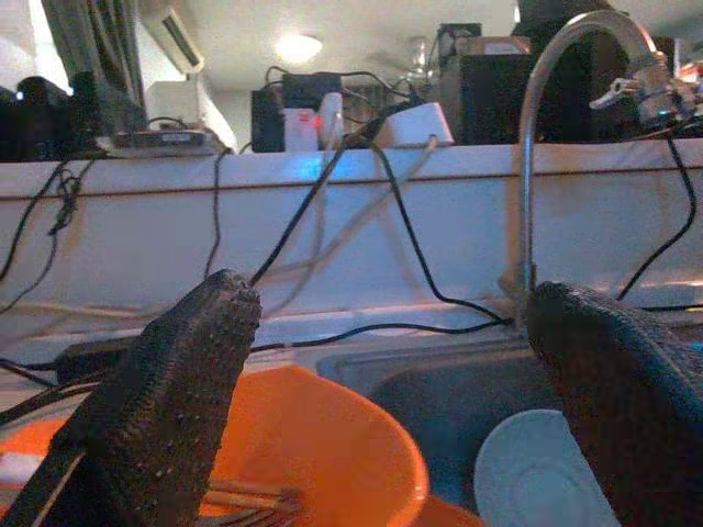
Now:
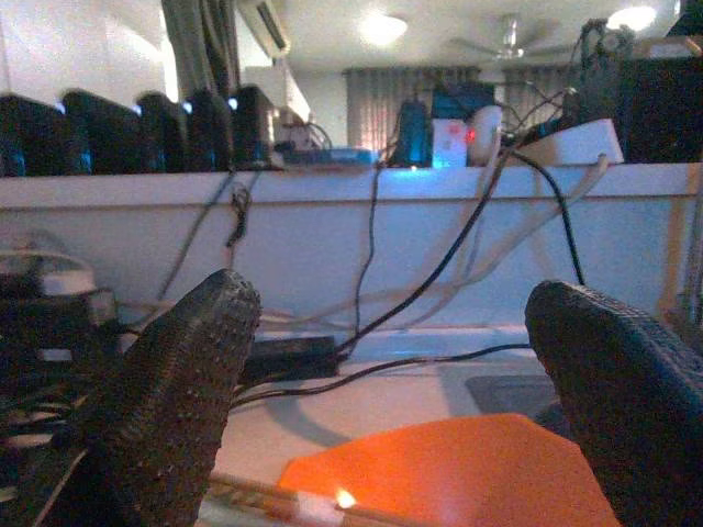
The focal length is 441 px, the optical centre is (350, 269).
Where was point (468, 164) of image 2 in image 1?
[318, 151]
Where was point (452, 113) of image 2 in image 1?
[302, 103]
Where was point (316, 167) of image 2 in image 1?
[153, 153]
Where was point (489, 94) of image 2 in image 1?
[337, 85]
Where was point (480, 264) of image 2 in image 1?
[332, 247]
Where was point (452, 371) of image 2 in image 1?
[305, 354]
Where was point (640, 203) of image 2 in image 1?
[477, 183]
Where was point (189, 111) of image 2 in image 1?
[21, 100]
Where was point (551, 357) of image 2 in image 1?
on the gripper
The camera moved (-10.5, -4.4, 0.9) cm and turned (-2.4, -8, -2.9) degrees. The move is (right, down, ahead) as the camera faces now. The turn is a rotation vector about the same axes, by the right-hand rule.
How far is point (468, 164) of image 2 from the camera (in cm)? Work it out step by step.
In image 1: (318, 151)
Lens distortion: small
Without the rotation = (318, 151) rotated by (2.4, 8, 2.9) degrees = (386, 131)
Shift in x = 386 - 468 = -82 px
Pixels from centre = 386 - 350 = 36 px
Depth = (focal length * move right - pixels from centre * move ahead) / shift = (441 * (-10.5) - 36 * 0.9) / (-82) = (-4630.5 - 32.4) / (-82) = -4662.9 / (-82) = 56.9 cm
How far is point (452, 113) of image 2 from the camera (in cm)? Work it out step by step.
In image 1: (302, 103)
Lens distortion: small
Without the rotation = (302, 103) rotated by (2.4, 8, 2.9) degrees = (372, 82)
Shift in x = 372 - 452 = -80 px
Pixels from centre = 372 - 350 = 22 px
Depth = (focal length * move right - pixels from centre * move ahead) / shift = (441 * (-10.5) - 22 * 0.9) / (-80) = (-4630.5 - 19.8) / (-80) = -4650.3 / (-80) = 58.1 cm
